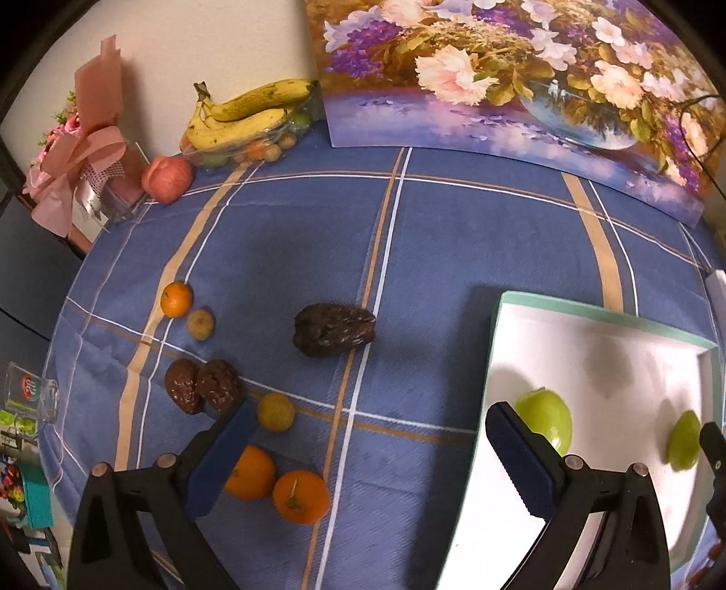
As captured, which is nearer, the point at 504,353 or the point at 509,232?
the point at 504,353

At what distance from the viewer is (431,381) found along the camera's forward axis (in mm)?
180

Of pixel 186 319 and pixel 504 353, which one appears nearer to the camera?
pixel 504 353

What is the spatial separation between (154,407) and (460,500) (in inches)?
10.53

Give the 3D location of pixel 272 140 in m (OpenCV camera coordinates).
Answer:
(-0.124, -0.233, 0.294)

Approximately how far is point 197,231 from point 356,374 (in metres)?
0.262

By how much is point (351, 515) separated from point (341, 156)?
35.7 centimetres

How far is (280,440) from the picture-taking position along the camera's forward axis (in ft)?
0.578

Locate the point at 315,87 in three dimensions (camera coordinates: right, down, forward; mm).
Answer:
(-68, -305, 266)

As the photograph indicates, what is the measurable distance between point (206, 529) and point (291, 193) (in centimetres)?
33.6

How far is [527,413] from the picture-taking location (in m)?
0.130

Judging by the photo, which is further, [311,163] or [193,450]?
[311,163]

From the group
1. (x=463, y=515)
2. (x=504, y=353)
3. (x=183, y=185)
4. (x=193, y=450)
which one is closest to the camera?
(x=193, y=450)

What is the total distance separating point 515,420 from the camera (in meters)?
0.086

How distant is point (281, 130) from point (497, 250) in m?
0.292

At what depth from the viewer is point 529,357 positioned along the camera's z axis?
17.2 centimetres

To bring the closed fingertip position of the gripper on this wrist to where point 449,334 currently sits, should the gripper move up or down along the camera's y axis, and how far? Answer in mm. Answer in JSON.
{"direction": "up", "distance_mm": 24}

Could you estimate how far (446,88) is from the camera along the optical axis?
0.215 m

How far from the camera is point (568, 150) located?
22.1 cm

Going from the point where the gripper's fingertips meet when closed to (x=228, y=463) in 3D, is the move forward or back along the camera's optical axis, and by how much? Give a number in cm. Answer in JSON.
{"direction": "back", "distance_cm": 5.3}

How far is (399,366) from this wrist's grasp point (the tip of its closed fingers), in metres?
0.061

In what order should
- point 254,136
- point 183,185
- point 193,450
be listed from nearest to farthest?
point 193,450
point 254,136
point 183,185

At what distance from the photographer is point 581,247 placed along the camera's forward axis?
0.196 meters

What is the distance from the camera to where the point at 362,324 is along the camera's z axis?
184 millimetres

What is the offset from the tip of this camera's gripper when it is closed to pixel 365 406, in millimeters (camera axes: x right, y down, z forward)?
(-1, 24, 49)

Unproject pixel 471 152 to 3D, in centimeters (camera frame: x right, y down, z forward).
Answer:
(12.4, -19.9, 27.2)

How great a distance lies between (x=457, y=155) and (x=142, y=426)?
44.6cm
